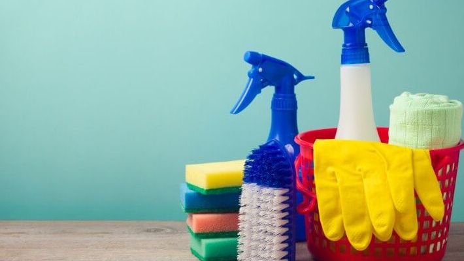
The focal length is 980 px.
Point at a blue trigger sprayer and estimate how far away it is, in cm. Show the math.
Pixel: (279, 106)
Opposite edges: (263, 54), (304, 239)
Span in pixels = √((304 − 263)² + (239 − 54)²) = 189 px
True span ≈ 26.1 cm
Distance = focal length × true span / span in pixels = 980 × 26.1 / 189 = 135.3 cm
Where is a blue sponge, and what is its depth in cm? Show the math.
Pixel: (208, 201)
Opposite edges: (180, 198), (239, 205)
Span in pixels = √((239 − 180)² + (205 − 198)²) = 59 px
True span ≈ 7.9 cm
Distance = focal length × true span / span in pixels = 980 × 7.9 / 59 = 131.2 cm
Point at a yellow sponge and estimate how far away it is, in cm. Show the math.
Pixel: (215, 177)
Opposite edges: (185, 179), (242, 175)
Span in pixels = √((242 − 185)² + (179 − 175)²) = 57 px
True span ≈ 7.6 cm
Distance = focal length × true span / span in pixels = 980 × 7.6 / 57 = 130.7 cm
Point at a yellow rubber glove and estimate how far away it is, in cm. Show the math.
Pixel: (372, 189)
Opposite edges: (315, 183), (441, 198)
Span in pixels = √((441 − 315)² + (198 − 183)²) = 127 px
True span ≈ 15.4 cm
Distance = focal length × true span / span in pixels = 980 × 15.4 / 127 = 118.8 cm
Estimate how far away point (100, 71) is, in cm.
158.2
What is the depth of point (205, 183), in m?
1.298
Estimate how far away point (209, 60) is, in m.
1.582
